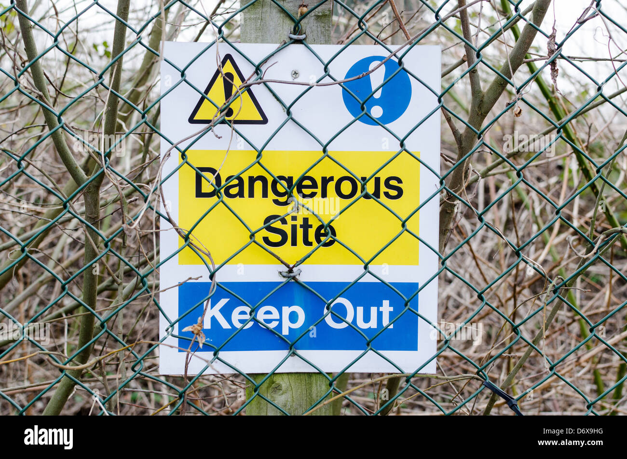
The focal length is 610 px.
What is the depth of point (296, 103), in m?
0.559
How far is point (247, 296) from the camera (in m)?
0.560
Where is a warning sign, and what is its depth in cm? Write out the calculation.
Position in the image: (299, 211)
Opposite edges: (296, 371), (304, 48)
Span in the image = √((304 - 296)² + (371 - 48)²) = 323 px
Physical span ≈ 29.5 cm
Depth = focal length · physical span / span in the image = 610 · 29.5 / 323 = 55.7 cm
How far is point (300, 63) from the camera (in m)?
0.553
